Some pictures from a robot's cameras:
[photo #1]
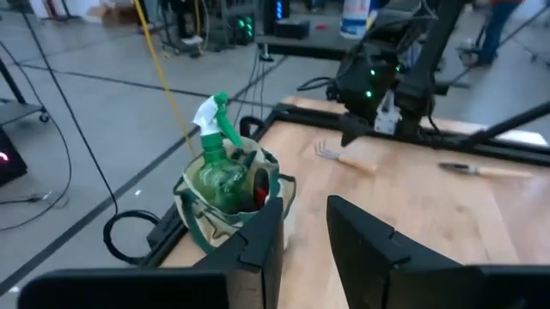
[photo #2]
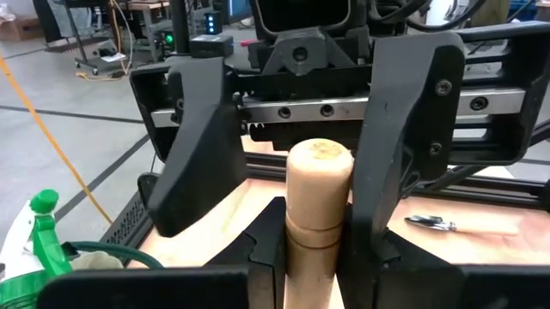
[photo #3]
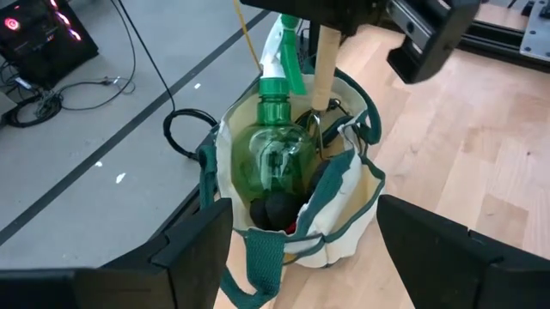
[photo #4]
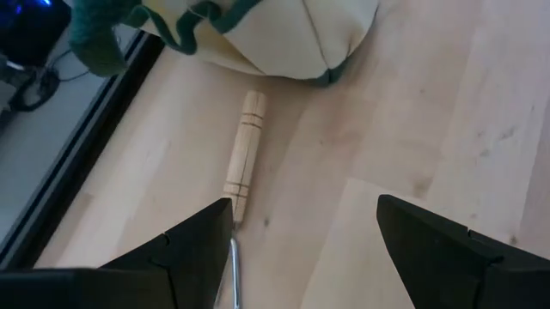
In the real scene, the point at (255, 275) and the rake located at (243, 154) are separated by 7.9 cm, point to point.
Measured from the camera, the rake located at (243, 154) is 19.5 cm away.
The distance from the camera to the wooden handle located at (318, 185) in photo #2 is 7.2 cm.
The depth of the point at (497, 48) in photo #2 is 11.2 cm.
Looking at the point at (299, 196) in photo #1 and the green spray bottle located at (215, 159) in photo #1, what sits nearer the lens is the green spray bottle located at (215, 159) in photo #1.
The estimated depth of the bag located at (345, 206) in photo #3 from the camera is 22.3 cm.
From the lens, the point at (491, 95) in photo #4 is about 17.3 cm away.
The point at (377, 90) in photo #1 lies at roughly 51.0 cm from the camera.
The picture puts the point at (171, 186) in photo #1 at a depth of 182.9 cm.
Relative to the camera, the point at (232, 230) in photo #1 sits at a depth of 35.6 cm.
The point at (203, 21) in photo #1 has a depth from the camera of 467.0 cm.
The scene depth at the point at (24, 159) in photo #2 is 208.7 cm.
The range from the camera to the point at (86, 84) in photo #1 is 334.4 cm.
